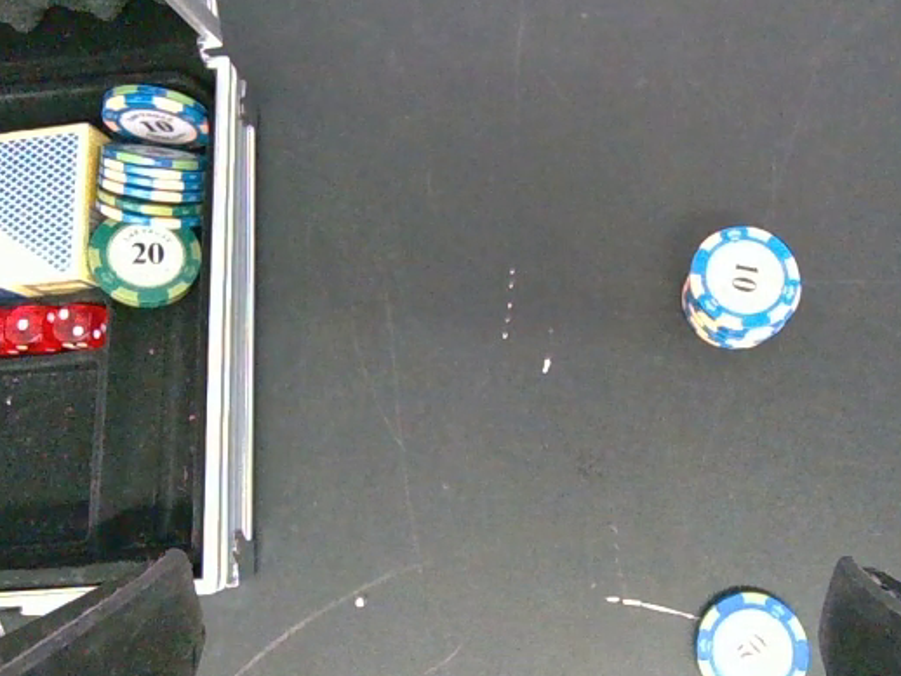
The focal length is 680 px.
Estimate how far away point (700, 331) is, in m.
0.26
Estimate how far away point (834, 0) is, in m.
0.29
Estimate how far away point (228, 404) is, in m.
0.25
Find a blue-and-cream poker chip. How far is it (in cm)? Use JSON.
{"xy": [752, 640], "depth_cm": 24.3}
